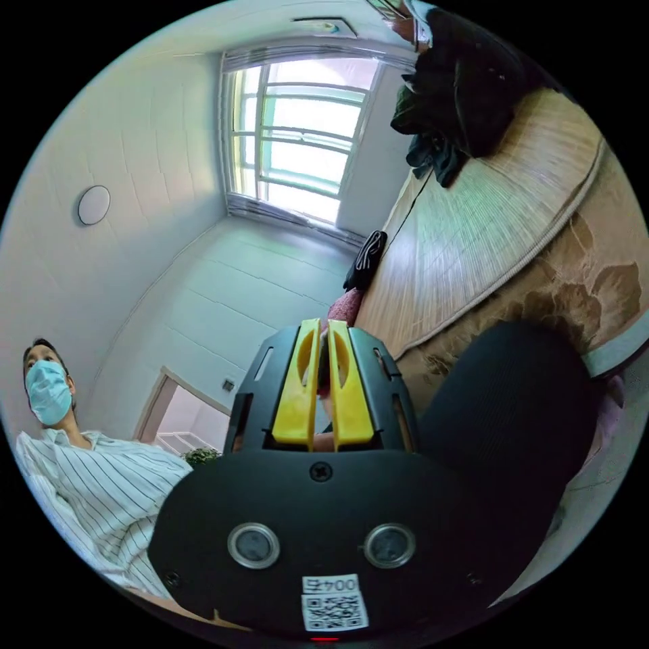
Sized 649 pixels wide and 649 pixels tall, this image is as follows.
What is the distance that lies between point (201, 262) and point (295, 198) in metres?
1.95

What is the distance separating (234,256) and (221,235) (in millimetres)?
735

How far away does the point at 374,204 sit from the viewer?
91.96 inches

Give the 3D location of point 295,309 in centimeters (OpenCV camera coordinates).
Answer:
(-40.2, -28.3, 254.2)

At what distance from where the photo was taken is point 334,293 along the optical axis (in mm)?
2743

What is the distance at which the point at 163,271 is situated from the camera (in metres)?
2.50

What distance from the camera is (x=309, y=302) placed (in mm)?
2614

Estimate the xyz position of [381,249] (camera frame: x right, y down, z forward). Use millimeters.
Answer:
(413, -591, 1277)

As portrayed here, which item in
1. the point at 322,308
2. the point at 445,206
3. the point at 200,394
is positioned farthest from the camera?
the point at 322,308

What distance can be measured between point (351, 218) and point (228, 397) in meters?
3.07

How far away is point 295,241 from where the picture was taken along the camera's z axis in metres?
3.06

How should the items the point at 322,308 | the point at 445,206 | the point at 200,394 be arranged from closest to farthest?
the point at 445,206
the point at 200,394
the point at 322,308

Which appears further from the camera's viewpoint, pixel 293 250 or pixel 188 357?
pixel 293 250

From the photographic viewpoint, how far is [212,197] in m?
2.71

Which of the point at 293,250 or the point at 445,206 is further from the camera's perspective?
the point at 293,250

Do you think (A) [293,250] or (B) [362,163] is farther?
(A) [293,250]

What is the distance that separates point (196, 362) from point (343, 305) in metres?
1.94

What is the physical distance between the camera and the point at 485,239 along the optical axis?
209mm

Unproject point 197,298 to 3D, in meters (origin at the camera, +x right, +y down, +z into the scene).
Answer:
(-1.885, -0.463, 2.386)

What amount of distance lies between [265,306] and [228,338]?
0.65 metres

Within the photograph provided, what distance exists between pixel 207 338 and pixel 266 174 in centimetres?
297.1

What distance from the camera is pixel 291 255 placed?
2924mm

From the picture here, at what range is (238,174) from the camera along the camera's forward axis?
8.791 feet
